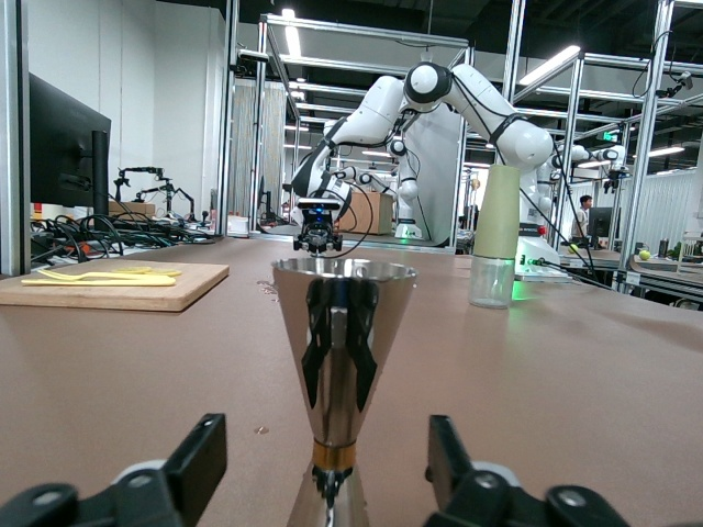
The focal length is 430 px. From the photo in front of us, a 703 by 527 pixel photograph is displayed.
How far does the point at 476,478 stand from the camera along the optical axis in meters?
0.11

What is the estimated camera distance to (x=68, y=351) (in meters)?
0.36

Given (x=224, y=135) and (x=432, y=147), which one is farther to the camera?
(x=432, y=147)

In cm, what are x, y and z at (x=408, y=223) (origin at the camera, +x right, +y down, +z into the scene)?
(38.3, -32.6, 308.9)

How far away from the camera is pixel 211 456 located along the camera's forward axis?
13.8 cm

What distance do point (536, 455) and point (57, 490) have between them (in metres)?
0.24

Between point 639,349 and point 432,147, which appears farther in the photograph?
point 432,147

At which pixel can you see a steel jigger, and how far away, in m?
(342, 374), 0.122 m

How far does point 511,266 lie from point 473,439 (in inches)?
19.50

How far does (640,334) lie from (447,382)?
1.288ft

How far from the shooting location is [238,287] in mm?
719

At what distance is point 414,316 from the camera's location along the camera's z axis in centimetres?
59.9

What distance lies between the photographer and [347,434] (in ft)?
0.44

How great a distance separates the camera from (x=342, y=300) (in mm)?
115

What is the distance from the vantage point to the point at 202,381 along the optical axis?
31.9 centimetres

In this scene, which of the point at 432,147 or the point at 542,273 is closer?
the point at 542,273

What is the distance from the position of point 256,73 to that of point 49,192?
1381 millimetres

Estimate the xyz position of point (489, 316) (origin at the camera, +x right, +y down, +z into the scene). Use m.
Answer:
(0.201, 0.073, 0.638)
